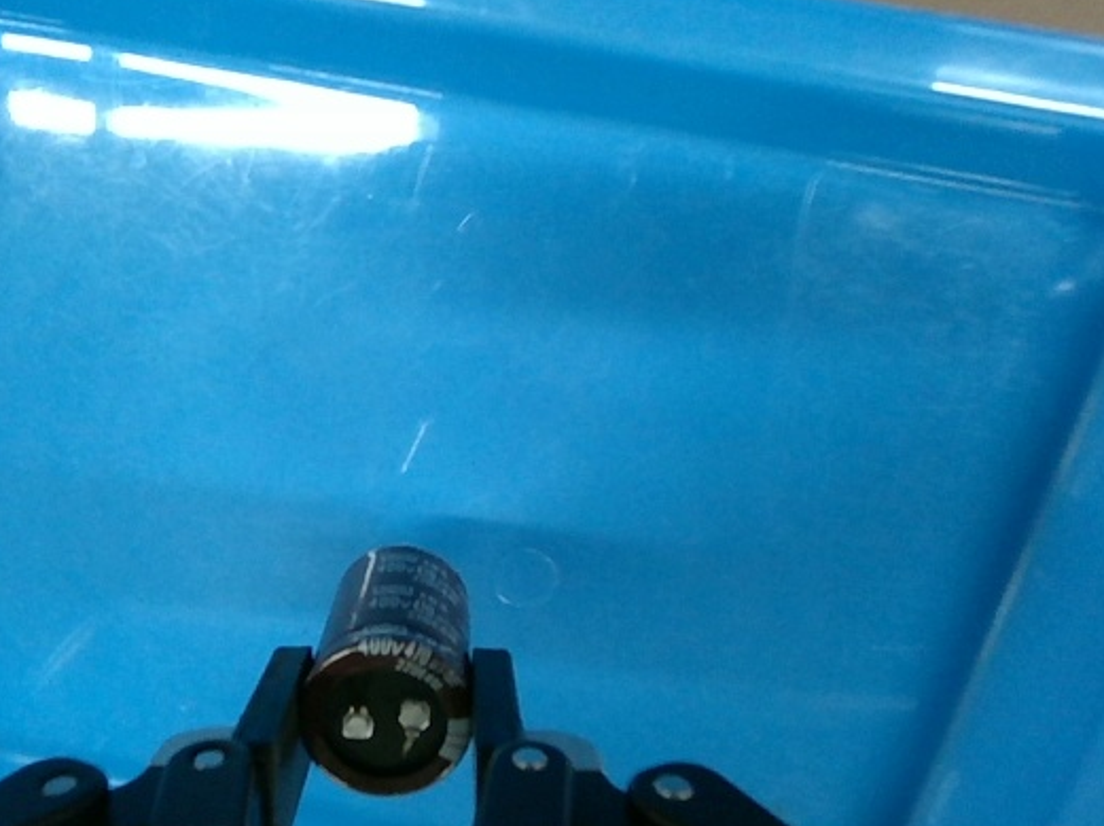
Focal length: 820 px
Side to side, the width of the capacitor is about 2.7 centimetres.
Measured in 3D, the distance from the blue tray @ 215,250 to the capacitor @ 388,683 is 10.7 centimetres.
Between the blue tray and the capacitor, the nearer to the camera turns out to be the capacitor.
